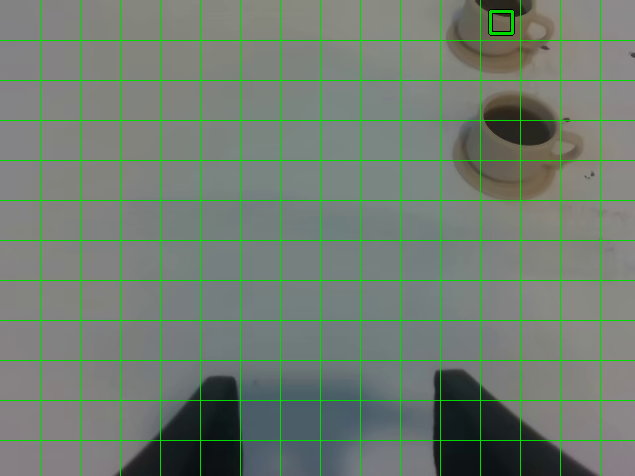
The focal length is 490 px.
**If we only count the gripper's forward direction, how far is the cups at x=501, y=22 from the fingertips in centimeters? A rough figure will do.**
31

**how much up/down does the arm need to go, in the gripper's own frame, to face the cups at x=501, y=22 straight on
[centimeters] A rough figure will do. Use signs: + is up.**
8

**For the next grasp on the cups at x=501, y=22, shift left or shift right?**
right

